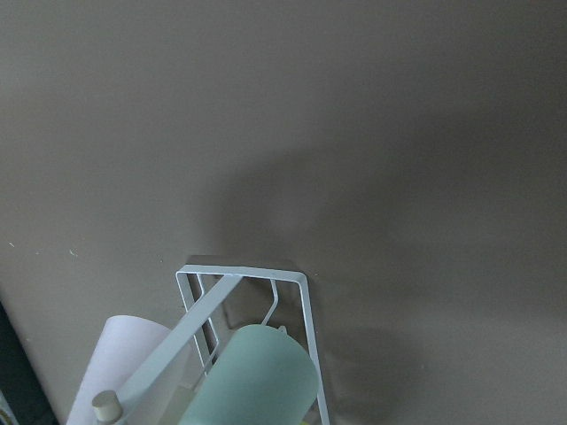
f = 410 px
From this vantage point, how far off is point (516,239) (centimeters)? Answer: Approximately 27.6 centimeters.
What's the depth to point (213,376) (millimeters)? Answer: Approximately 271 millimeters.
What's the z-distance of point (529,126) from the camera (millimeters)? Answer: Approximately 242 millimeters.
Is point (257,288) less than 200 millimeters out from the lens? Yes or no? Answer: No.
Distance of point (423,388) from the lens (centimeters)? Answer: Approximately 37.0 centimeters.
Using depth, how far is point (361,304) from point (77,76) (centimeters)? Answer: Approximately 31.0 centimeters.
